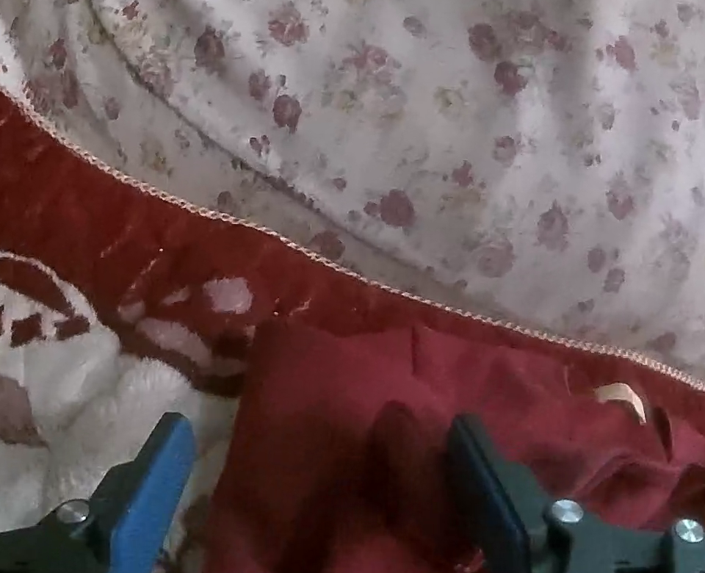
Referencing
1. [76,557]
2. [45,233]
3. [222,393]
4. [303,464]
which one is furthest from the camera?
[45,233]

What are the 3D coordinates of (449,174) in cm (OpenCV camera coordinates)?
(6.4, -7.3, 28.6)

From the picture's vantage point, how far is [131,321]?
223 mm

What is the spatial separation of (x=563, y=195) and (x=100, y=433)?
0.31m

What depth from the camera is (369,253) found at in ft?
1.03

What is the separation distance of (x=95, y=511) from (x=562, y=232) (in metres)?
0.31

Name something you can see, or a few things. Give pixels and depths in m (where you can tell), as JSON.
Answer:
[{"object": "large floral pillow", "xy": [438, 29], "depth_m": 0.267}, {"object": "small dark red garment", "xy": [401, 543]}, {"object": "tan label", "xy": [621, 397], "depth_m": 0.263}]

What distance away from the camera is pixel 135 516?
7.1 cm

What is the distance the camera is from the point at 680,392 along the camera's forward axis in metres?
0.32

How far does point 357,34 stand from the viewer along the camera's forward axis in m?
0.27

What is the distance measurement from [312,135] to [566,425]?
23.9 cm

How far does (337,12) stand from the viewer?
267 millimetres

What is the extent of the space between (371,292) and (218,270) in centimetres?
10.4

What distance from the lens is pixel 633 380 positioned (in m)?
0.31

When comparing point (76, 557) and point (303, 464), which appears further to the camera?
point (303, 464)

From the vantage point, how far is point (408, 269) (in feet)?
1.03

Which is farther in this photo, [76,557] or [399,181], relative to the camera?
[399,181]

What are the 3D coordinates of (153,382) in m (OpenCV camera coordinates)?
(-0.088, 0.043, 0.184)
